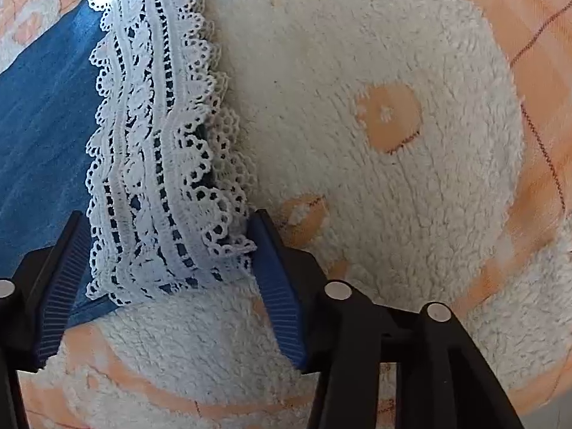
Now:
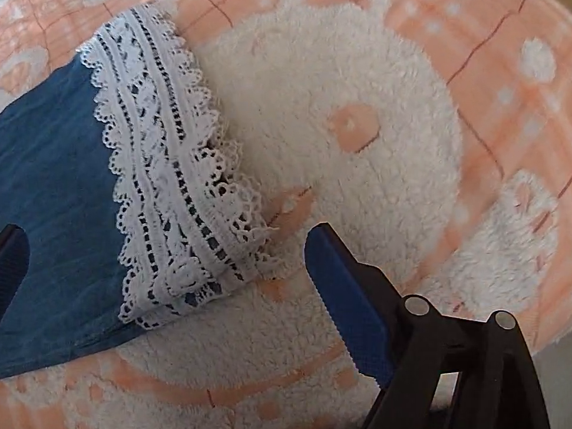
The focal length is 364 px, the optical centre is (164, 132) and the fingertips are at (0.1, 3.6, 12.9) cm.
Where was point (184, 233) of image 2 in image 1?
[155, 227]
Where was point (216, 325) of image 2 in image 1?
[207, 340]
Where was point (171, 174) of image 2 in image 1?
[150, 152]
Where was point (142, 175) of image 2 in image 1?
[119, 133]
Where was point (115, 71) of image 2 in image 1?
[121, 12]
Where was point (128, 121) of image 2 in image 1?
[122, 67]
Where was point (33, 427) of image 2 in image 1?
[40, 402]
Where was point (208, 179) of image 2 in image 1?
[188, 177]
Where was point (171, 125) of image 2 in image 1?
[161, 86]
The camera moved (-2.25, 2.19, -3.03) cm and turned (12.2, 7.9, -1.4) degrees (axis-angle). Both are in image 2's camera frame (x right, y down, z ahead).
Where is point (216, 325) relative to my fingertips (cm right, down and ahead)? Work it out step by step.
Same point in image 1: (207, 340)
Lens distortion: significant, but it mostly cancels in the depth
With the camera's turn undone = (207, 340) rotated by (-12.2, -7.9, 1.4) degrees = (152, 458)
Shift in y = 458 - 325 = 133 px
Pixels from centre = 458 - 132 = 326 px
Depth = (focal length * move down - pixels from centre * move ahead) / shift = (364 * 2.19 - 326 * (-3.03)) / 133 = (797.16 - (-987.78)) / 133 = 1784.94 / 133 = 13.4 cm
Right of the camera ~ 2.2 cm
Down from the camera ~ 8.0 cm
Offset = (right, down, depth) - fingertips = (2.2, 8.0, 13.4) - (0.1, 3.6, 12.9) = (2.1, 4.4, 0.5) cm
Between the fingers? no
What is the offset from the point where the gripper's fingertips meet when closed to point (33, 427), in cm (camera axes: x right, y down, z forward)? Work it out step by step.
Same point in image 1: (40, 402)
Lens distortion: significant, but it mostly cancels in the depth
With the camera's turn undone = (40, 402) rotated by (-12.2, -7.9, 1.4) degrees = (-66, 570)
Shift in y = 570 - 427 = 143 px
Pixels from centre = 570 - 132 = 438 px
Depth = (focal length * move down - pixels from centre * move ahead) / shift = (364 * 2.19 - 438 * (-3.03)) / 143 = (797.16 - (-1327.14)) / 143 = 2124.3 / 143 = 14.9 cm
Right of the camera ~ -7.6 cm
Down from the camera ~ 17.2 cm
Offset = (right, down, depth) - fingertips = (-7.6, 17.2, 14.9) - (0.1, 3.6, 12.9) = (-7.7, 13.6, 2.0) cm
Between the fingers? no
